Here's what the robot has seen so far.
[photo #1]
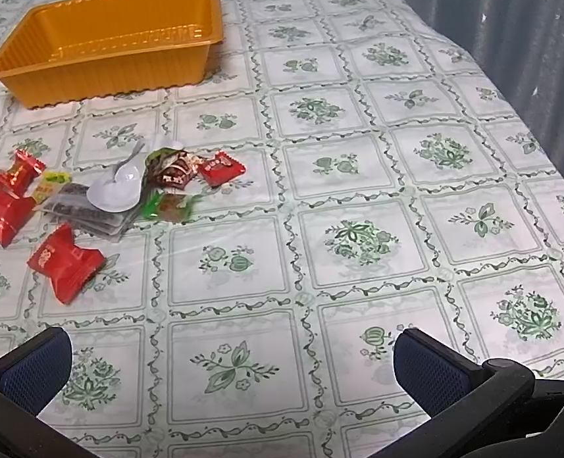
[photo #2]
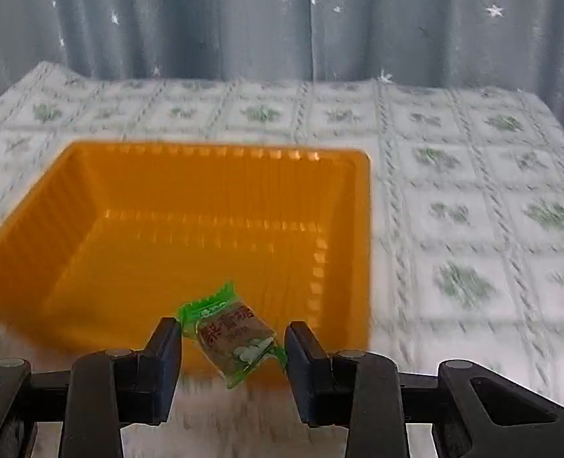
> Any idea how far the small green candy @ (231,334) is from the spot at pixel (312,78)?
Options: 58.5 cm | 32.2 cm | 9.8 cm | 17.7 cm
58.5 cm
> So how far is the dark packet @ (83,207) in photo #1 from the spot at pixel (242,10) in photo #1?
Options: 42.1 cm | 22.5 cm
42.1 cm
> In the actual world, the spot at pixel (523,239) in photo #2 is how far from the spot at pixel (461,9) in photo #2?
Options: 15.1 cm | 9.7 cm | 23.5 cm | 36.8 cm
36.8 cm
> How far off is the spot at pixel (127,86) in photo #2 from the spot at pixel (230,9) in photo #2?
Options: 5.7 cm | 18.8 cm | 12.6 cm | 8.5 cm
18.8 cm
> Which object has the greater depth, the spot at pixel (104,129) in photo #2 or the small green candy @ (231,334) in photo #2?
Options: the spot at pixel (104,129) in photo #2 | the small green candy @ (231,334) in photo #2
the spot at pixel (104,129) in photo #2
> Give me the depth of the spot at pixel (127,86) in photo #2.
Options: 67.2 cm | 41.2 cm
67.2 cm
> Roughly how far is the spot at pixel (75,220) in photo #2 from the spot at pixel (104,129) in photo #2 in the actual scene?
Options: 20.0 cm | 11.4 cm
20.0 cm
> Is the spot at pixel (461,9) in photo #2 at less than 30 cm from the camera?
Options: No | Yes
No
